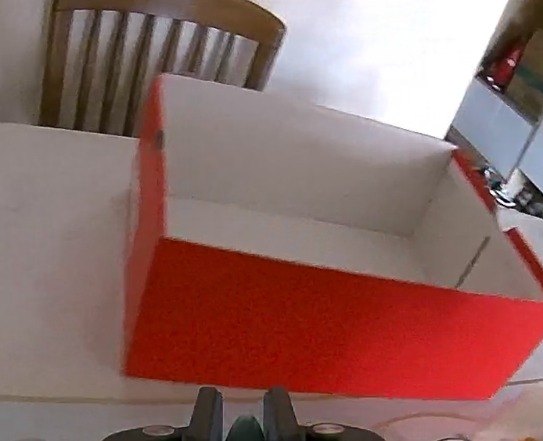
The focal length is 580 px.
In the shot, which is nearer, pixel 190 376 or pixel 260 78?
pixel 190 376

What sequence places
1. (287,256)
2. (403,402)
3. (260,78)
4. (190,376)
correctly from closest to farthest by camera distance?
(190,376), (403,402), (287,256), (260,78)

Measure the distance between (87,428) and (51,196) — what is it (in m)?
0.23

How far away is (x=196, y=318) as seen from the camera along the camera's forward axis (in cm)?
32.3

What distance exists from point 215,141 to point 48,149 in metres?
0.16

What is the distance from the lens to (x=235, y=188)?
528 mm

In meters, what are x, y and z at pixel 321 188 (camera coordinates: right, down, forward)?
(0.046, -0.030, 0.542)

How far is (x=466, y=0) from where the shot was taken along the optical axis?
4.055 feet

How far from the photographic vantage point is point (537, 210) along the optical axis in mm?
2820

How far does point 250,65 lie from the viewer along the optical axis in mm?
1150

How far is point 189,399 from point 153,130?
0.601 ft

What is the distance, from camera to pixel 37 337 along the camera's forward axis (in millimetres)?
348

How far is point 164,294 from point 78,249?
14.7 centimetres

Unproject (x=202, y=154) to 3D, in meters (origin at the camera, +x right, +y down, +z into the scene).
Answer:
(-0.060, -0.058, 0.504)

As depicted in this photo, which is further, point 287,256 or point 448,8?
point 448,8

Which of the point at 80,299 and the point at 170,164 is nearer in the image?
the point at 80,299

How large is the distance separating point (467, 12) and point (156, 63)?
0.72 meters

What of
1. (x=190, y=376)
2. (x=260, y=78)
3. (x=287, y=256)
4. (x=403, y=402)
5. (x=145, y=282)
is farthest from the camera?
(x=260, y=78)

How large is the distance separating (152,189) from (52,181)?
0.602 feet

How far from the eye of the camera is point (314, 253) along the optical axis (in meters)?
0.51

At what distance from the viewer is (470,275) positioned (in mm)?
484

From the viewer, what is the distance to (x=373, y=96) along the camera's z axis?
1361 mm

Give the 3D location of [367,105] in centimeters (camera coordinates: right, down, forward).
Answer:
(23.0, -27.6, 137.3)
